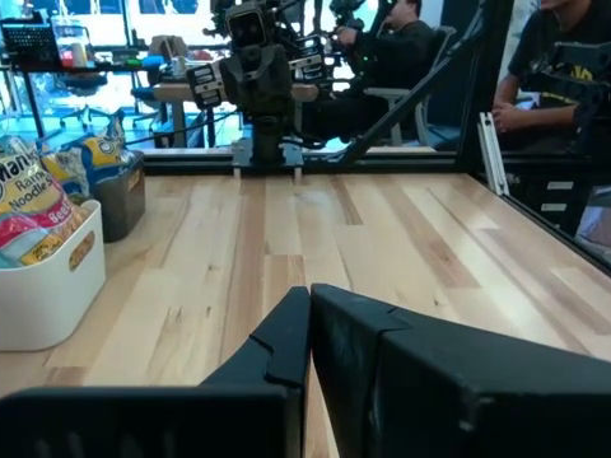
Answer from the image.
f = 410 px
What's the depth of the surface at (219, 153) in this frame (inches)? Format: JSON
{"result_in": 31.1}
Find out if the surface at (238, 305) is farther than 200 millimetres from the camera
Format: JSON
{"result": true}
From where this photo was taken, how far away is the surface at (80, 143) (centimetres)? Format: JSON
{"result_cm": 45.3}
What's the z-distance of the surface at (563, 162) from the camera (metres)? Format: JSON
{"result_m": 0.794}
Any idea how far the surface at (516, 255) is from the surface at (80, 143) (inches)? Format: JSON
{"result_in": 20.5}
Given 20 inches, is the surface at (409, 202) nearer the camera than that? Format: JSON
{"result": false}
